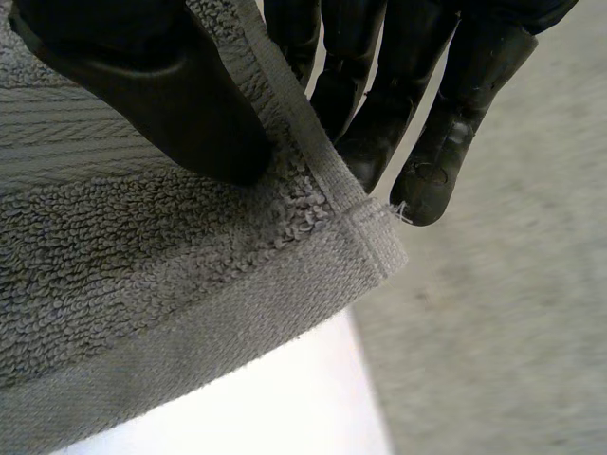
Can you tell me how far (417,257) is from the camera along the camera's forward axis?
51.1 centimetres

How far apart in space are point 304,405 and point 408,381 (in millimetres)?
185

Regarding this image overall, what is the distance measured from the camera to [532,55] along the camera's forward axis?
453 mm

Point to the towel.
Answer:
[143,275]

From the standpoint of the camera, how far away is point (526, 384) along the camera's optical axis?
1.524 ft

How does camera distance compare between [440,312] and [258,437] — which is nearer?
[258,437]

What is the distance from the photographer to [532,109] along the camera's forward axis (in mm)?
454

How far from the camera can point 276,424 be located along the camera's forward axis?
0.367m

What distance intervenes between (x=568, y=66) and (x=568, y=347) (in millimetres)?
336

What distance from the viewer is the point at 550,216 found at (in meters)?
0.450

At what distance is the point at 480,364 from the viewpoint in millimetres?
484

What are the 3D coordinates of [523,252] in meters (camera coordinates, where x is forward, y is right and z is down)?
(0.462, 0.277, 0.035)

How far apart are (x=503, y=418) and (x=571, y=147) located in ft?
1.146

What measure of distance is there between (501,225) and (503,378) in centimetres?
19.7

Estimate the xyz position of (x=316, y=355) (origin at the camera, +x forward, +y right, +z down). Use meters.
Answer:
(0.451, 0.019, 0.159)

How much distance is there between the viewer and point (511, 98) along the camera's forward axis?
462 millimetres

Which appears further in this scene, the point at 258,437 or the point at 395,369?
the point at 395,369
